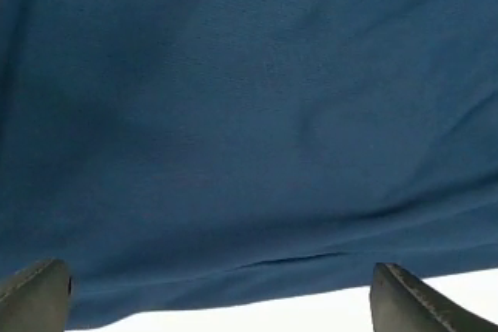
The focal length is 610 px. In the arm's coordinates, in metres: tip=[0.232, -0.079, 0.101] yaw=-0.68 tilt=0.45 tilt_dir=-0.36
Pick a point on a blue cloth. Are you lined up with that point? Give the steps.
Blue cloth: pixel (373, 62)
Going straight down, the gripper lands at: (117, 96)
Offset right in the image: about 0.106 m
Offset up in the image: about -0.012 m, after correcting for the viewing angle (in raw pixels, the point is above the landing spot)
Image right, in the arm's axes = (cos(yaw), sin(yaw)) = (cos(-0.68), sin(-0.68)) = (0.778, -0.629)
Image up, in the arm's axes = (-sin(yaw), cos(yaw)) = (0.629, 0.778)
Move = offset right * image right + offset up * image up = 0.106 * (0.778, -0.629) + (-0.012) * (0.629, 0.778) = (0.075, -0.076) m
New position = tip + move = (0.232, -0.079) + (0.075, -0.076) = (0.307, -0.155) m
Length of the move = sqrt(0.075^2 + (-0.076)^2) = 0.107 m
Lined up (within 0.02 m)? 0.107 >= 0.02, so no
